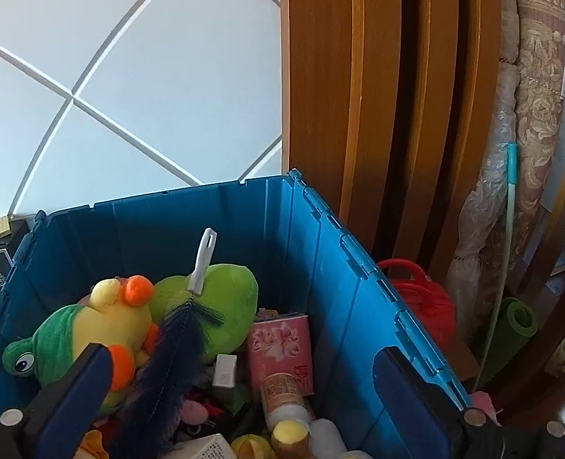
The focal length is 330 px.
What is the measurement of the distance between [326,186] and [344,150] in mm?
87

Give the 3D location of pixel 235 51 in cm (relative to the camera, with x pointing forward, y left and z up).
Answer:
(60.7, 8.5, 36.7)

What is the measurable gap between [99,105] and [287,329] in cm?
57.2

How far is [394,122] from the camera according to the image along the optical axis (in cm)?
63.3

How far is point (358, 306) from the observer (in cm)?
32.7

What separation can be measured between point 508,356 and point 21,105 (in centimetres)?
159.5

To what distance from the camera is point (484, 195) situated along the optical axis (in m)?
0.750

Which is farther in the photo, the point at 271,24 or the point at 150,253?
the point at 271,24

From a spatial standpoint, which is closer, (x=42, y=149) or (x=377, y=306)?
(x=377, y=306)

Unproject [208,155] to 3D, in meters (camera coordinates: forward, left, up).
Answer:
(0.712, 0.160, 0.165)

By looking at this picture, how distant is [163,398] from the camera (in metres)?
0.279

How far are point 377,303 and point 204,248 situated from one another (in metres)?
0.215

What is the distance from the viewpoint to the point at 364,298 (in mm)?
317

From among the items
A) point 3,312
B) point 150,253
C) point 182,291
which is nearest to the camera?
point 3,312

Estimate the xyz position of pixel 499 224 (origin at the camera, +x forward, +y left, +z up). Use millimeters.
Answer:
(816, -632, 26)

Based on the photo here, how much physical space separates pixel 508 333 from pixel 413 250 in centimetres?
53.0

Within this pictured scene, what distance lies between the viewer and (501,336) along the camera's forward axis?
92.6 centimetres

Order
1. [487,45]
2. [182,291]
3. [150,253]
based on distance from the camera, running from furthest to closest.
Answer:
1. [487,45]
2. [150,253]
3. [182,291]

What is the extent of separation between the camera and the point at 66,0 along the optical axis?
0.440m

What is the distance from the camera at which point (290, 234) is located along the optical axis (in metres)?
0.516

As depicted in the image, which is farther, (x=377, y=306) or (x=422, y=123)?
(x=422, y=123)

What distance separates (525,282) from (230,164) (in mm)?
1104

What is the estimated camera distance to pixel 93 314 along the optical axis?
278mm
